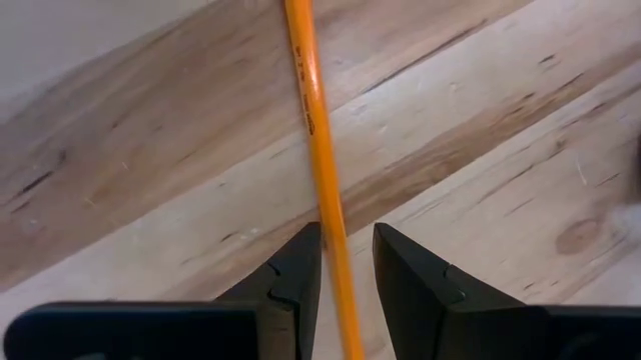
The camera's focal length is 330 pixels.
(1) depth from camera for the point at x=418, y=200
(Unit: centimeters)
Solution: 12.6 centimeters, roughly.
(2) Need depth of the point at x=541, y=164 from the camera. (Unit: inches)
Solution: 5.4 inches.
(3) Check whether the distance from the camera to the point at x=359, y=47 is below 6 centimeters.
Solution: No
